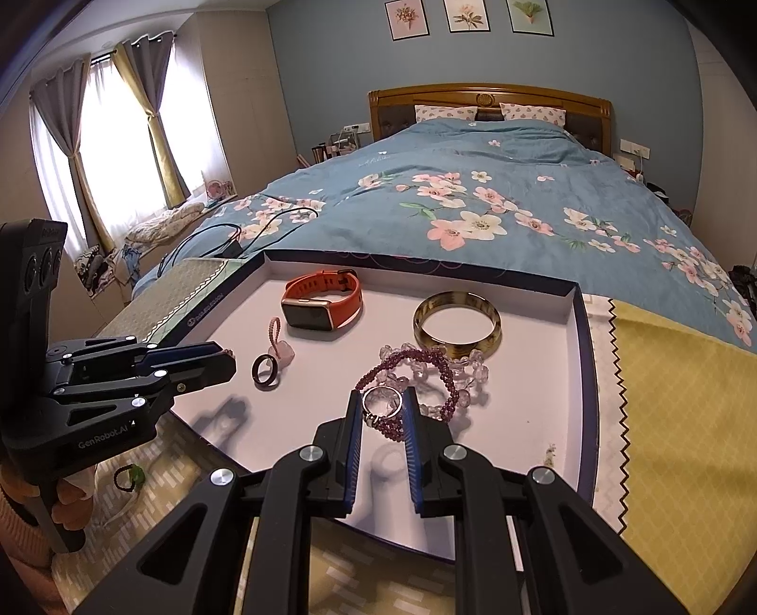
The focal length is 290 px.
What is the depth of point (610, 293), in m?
0.31
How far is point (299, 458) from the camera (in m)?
0.07
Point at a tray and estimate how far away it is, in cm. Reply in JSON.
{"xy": [537, 402], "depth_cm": 14.6}
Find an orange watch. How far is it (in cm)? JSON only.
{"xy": [316, 314], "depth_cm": 20.7}
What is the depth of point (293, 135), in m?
2.33
